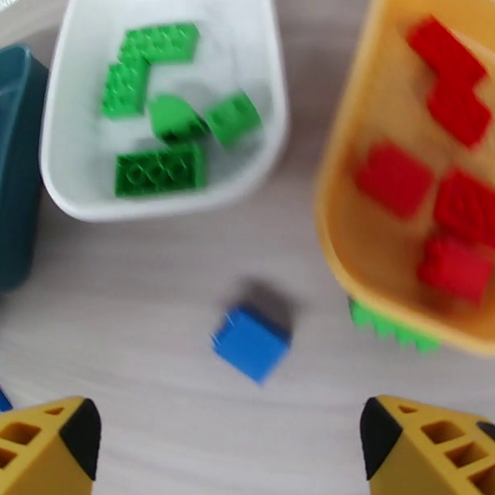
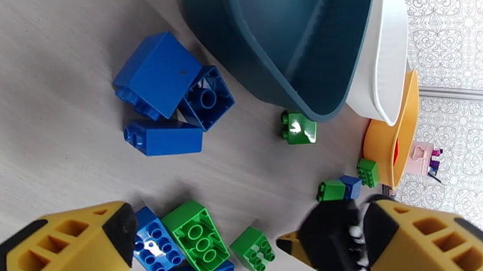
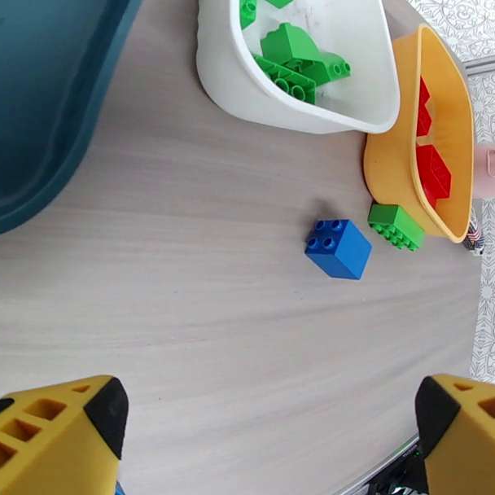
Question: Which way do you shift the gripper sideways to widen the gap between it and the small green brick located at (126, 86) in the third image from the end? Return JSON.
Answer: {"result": "right"}

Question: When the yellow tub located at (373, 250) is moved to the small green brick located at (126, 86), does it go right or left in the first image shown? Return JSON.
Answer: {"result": "left"}

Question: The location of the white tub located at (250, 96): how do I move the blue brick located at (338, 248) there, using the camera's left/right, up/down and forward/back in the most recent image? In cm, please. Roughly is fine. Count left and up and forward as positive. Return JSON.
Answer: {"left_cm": 6, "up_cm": 9, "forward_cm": -6}

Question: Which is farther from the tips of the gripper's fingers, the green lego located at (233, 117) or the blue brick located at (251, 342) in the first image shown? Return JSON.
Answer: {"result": "green lego"}

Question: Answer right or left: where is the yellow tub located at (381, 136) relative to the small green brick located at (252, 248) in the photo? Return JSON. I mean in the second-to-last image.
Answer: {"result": "right"}

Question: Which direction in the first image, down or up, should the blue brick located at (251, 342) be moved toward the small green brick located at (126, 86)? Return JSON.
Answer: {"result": "up"}

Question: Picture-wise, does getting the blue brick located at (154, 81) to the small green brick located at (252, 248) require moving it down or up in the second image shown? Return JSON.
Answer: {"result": "down"}

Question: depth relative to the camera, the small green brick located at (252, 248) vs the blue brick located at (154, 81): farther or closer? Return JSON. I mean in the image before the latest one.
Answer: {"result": "farther"}

